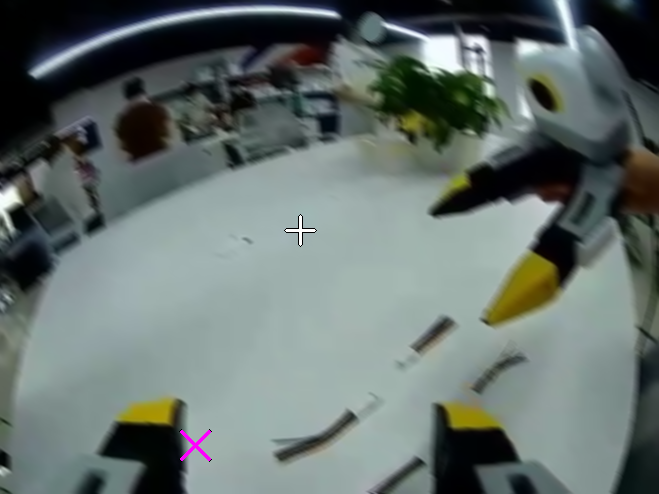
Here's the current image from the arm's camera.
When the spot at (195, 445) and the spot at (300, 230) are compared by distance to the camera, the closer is the spot at (195, 445).
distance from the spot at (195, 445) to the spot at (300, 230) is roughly 14.1 in
